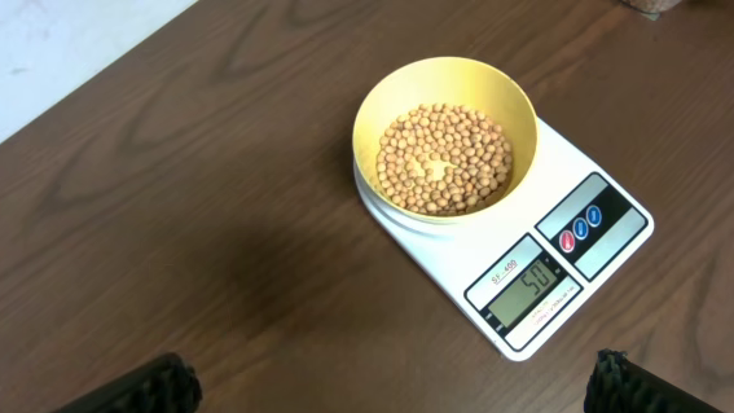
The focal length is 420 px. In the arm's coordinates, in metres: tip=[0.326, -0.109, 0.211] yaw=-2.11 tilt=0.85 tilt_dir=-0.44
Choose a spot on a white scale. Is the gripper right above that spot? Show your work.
White scale: pixel (567, 264)
Where the gripper would land: (423, 397)
Error right in the picture ≈ 0.104 m
Error up in the picture ≈ 0.089 m
Picture right, in the arm's axes = (cos(yaw), sin(yaw)) = (cos(-2.11), sin(-2.11)) = (-0.513, -0.858)
Picture up, in the arm's axes = (-sin(yaw), cos(yaw)) = (0.858, -0.513)
Move = error right × picture right + error up × picture up = 0.104 × (-0.513, -0.858) + 0.089 × (0.858, -0.513) = (0.023, -0.135) m
Target = tip + move = (0.326, -0.109) + (0.023, -0.135) = (0.349, -0.244) m
Length of the move = √(0.023² + (-0.135)²) = 0.137 m
Lined up (within 0.02 m)? 0.137 ≥ 0.02, so no
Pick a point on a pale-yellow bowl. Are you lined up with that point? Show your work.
Pale-yellow bowl: pixel (445, 137)
Where the gripper would land: (423, 397)
Error right in the picture ≈ 0.020 m
Error up in the picture ≈ 0.179 m
Picture right, in the arm's axes = (cos(yaw), sin(yaw)) = (cos(-2.11), sin(-2.11)) = (-0.513, -0.858)
Picture up, in the arm's axes = (-sin(yaw), cos(yaw)) = (0.858, -0.513)
Move = error right × picture right + error up × picture up = 0.020 × (-0.513, -0.858) + 0.179 × (0.858, -0.513) = (0.143, -0.109) m
Target = tip + move = (0.326, -0.109) + (0.143, -0.109) = (0.469, -0.218) m
Length of the move = √(0.143² + (-0.109)²) = 0.180 m
Lined up (within 0.02 m)? 0.180 ≥ 0.02, so no
